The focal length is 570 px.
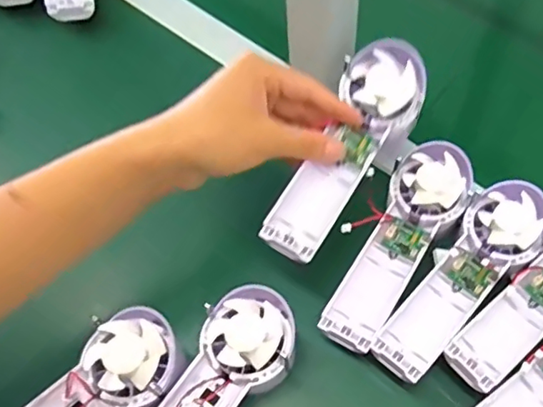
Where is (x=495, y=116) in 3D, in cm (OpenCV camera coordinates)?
(40.9, -15.8, 99.6)

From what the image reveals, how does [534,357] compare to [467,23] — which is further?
[467,23]

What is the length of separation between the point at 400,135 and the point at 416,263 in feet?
0.330

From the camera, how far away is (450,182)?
43.1 centimetres

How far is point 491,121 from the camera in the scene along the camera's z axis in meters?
0.998

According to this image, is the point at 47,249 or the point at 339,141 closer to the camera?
the point at 47,249

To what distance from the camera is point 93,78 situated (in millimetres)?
600

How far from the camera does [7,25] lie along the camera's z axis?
0.600 m

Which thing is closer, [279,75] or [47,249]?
[47,249]

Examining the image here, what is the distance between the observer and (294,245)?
1.301 feet

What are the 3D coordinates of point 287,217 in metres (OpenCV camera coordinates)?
(0.014, 0.011, 0.408)

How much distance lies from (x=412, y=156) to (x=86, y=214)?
0.787 ft

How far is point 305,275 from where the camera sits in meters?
0.470

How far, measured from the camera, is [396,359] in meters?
0.372

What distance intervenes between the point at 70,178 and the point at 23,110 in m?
0.279

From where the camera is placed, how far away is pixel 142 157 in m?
0.358

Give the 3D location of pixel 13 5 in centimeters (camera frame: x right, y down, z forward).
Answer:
(-23.4, -18.2, 59.6)

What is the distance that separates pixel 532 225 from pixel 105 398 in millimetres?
325

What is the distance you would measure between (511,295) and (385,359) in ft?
0.351

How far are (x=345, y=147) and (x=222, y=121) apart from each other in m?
0.097

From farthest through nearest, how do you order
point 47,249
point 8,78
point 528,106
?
point 528,106 > point 8,78 > point 47,249

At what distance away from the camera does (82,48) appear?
0.591 m

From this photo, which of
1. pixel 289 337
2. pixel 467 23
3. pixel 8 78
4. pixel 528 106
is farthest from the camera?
pixel 528 106
